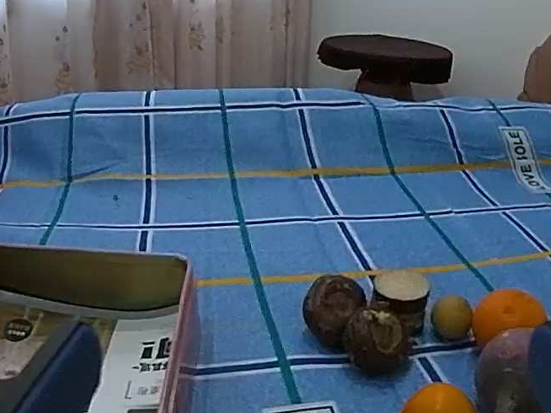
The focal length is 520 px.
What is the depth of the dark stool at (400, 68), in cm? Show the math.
True size ≈ 58.8 cm
Edges: (318, 55), (450, 76)
Size in the image = √((450 − 318)² + (76 − 55)²) = 134 px
Distance = focal length × true size / size in the image = 520 × 58.8 / 134 = 228.2 cm
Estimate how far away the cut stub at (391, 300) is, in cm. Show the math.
True size ≈ 3.2 cm
Edges: (372, 298), (427, 304)
Size in the image = √((427 − 372)² + (304 − 298)²) = 55 px
Distance = focal length × true size / size in the image = 520 × 3.2 / 55 = 30.3 cm
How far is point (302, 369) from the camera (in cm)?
26.4
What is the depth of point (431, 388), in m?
0.22
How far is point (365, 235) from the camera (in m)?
0.40
